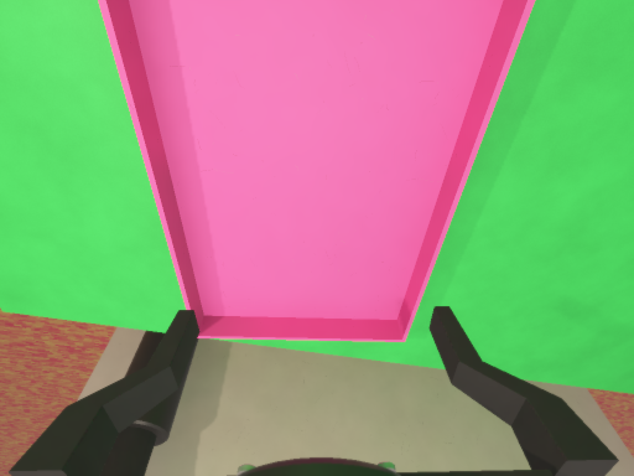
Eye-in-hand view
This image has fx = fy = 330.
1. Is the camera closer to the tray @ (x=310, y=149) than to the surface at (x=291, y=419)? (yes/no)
Yes.
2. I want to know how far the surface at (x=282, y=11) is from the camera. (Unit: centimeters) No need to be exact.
It's roughly 18 centimeters from the lens.
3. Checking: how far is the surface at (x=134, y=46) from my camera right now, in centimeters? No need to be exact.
18 centimeters or so.
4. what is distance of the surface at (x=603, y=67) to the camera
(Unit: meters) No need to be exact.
The camera is 0.20 meters from the surface at (x=603, y=67).
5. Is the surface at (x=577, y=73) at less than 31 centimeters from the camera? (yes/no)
Yes.
